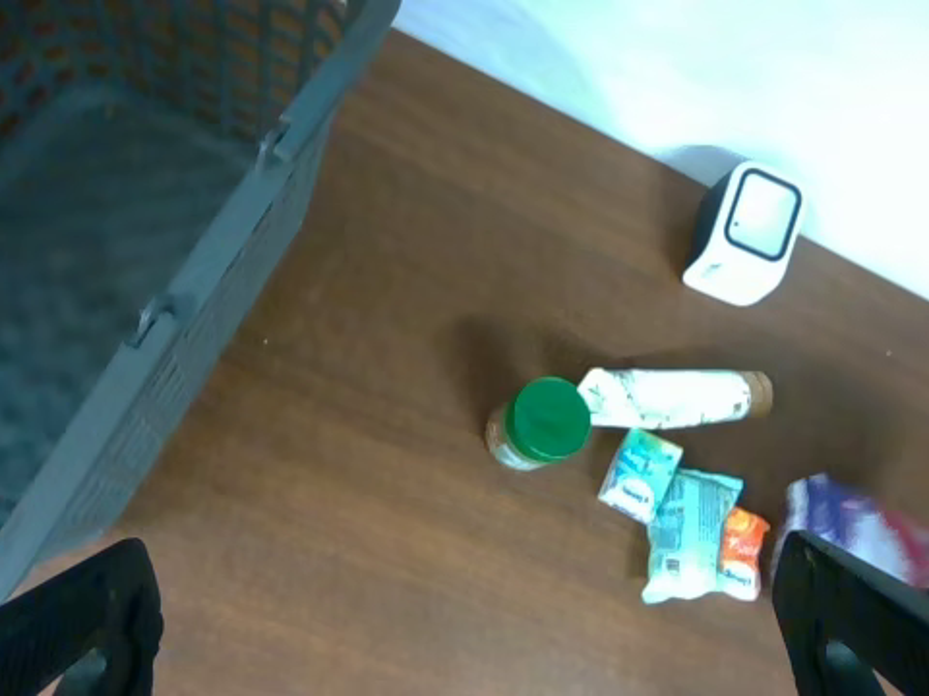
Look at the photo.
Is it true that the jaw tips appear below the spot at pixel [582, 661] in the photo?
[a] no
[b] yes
[a] no
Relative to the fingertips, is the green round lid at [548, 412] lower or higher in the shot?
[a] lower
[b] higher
[b] higher
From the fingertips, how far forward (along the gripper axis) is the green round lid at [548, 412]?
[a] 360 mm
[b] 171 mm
[a] 360 mm
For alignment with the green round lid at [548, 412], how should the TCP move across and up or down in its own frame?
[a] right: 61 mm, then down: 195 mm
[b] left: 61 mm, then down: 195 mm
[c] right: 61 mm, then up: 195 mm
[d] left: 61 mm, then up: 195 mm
[a] right: 61 mm, then down: 195 mm
